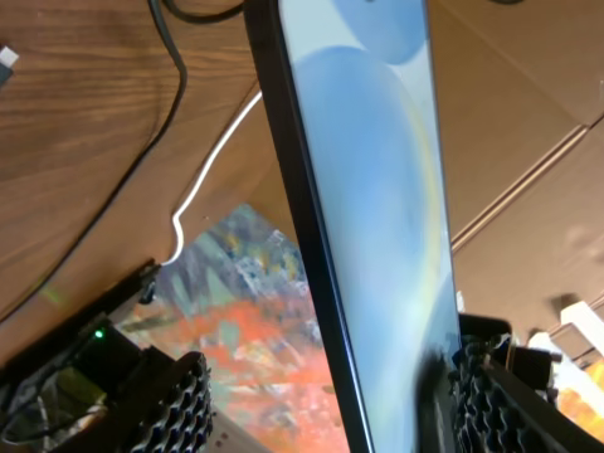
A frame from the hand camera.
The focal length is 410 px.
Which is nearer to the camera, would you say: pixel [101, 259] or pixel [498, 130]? Pixel [101, 259].
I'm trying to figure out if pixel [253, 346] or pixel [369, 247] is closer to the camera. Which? Pixel [369, 247].
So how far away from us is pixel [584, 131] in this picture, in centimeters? 74.3 centimetres.
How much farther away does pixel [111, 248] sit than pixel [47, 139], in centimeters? 20.9 centimetres.
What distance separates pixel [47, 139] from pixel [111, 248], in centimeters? 22.9 centimetres.
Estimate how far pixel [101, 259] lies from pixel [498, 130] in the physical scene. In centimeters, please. 72.9 centimetres.
